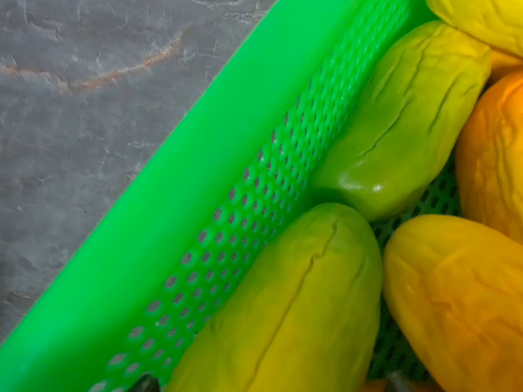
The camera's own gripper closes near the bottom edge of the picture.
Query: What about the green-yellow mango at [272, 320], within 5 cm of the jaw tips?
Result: Yes
